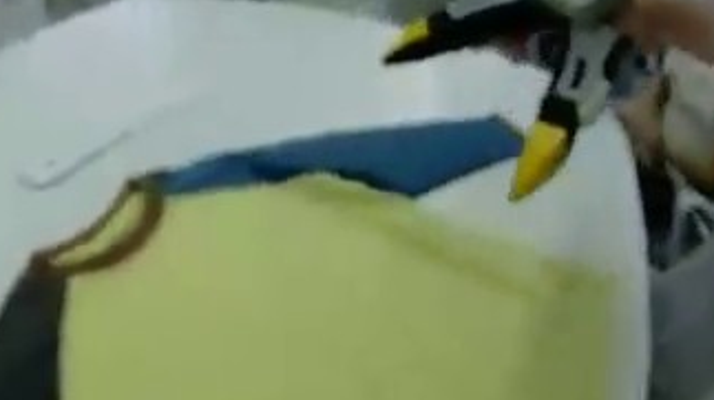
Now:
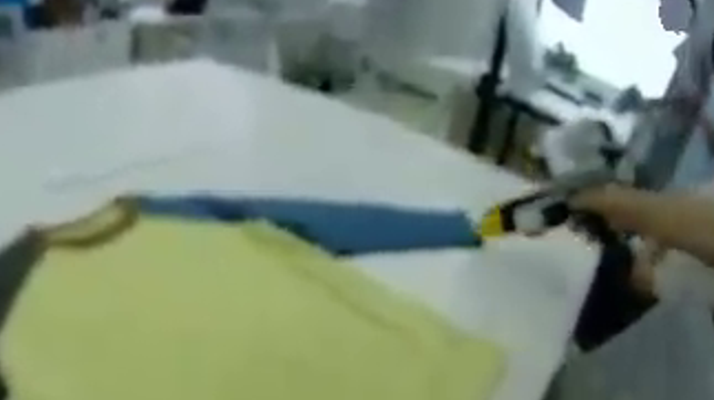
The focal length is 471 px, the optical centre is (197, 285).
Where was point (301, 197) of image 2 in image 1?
[336, 132]
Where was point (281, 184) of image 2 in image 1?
[305, 119]
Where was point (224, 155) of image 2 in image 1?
[222, 97]
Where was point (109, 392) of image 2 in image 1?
out of view
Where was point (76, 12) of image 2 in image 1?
out of view
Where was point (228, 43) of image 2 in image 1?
out of view
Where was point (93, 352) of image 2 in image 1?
out of view
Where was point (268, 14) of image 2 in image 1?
out of view
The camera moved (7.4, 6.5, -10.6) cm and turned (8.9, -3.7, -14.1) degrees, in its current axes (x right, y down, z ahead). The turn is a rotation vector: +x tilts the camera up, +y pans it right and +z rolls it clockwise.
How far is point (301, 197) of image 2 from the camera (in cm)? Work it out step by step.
Same point in image 1: (336, 132)
Lens distortion: too large to triangulate
Estimated depth ≈ 58.9 cm
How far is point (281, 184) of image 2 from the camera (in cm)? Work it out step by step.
Same point in image 1: (305, 119)
Lens distortion: too large to triangulate
Estimated depth ≈ 62.1 cm
